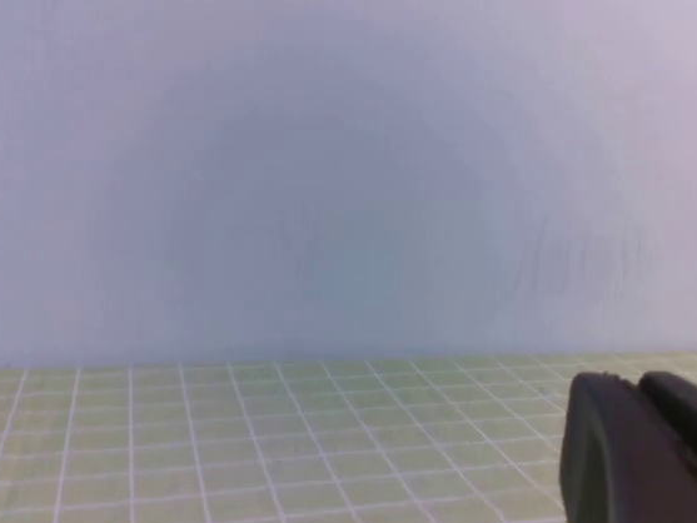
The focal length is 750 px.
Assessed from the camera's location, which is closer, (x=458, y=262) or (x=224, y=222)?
(x=224, y=222)

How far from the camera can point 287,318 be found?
798 mm

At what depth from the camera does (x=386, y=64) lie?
0.735 metres

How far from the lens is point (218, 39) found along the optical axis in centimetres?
69.5

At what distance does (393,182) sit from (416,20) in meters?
0.157

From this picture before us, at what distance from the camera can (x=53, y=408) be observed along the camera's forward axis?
66.1 cm

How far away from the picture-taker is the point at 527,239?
0.832m

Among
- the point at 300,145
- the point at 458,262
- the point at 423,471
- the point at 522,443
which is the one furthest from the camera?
the point at 458,262

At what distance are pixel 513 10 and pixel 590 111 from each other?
0.137 m

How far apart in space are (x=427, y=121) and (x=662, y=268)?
1.103 ft

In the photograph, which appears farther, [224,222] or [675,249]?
[675,249]

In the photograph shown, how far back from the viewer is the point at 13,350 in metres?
0.750

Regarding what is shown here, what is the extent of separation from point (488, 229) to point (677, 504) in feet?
2.477

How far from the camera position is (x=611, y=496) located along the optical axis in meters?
0.075

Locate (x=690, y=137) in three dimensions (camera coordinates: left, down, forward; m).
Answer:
(-0.368, -0.134, 0.829)

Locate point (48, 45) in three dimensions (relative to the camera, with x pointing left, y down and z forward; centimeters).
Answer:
(26.4, -19.0, 66.9)

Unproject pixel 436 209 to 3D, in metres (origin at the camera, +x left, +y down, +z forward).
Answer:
(-0.092, -0.055, 0.796)

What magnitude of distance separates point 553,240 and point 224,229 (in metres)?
0.361

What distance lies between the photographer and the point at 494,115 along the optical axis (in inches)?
30.59

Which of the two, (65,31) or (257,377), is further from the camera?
(257,377)

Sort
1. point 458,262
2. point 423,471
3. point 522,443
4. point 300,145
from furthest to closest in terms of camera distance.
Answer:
point 458,262, point 300,145, point 522,443, point 423,471

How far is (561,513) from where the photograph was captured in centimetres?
52.9

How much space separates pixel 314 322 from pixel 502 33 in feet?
1.145
